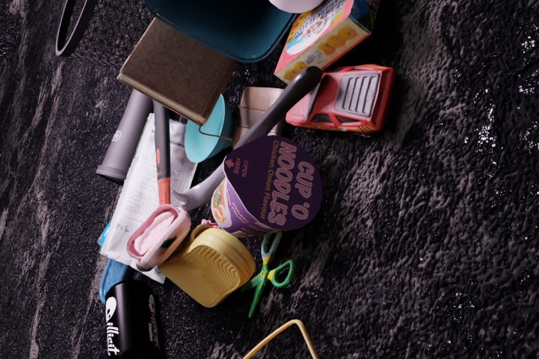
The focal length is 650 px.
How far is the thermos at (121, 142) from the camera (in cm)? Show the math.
Edge pixels: (145, 96), (108, 179)
Actual size across the view ≈ 17.5 cm
Size in pixels = √((145 - 108)² + (179 - 96)²) = 91 px
Distance from the camera = focal length · actual size / size in pixels = 650 · 17.5 / 91 = 125.0 cm
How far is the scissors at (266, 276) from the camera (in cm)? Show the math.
Edge pixels: (282, 233), (248, 313)
Actual size across the view ≈ 11.5 cm
Size in pixels = √((282 - 248)² + (313 - 233)²) = 87 px
Distance from the camera = focal length · actual size / size in pixels = 650 · 11.5 / 87 = 85.9 cm
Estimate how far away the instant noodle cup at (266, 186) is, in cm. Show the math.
Edge pixels: (211, 199), (322, 199)
Actual size across the view ≈ 14.3 cm
Size in pixels = 322 - 211 = 111 px
Distance from the camera = focal length · actual size / size in pixels = 650 · 14.3 / 111 = 83.7 cm
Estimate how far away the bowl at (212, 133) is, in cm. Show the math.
Edge pixels: (185, 150), (232, 114)
Actual size across the view ≈ 9.5 cm
Size in pixels = √((232 - 185)² + (150 - 114)²) = 59 px
Distance from the camera = focal length · actual size / size in pixels = 650 · 9.5 / 59 = 104.7 cm
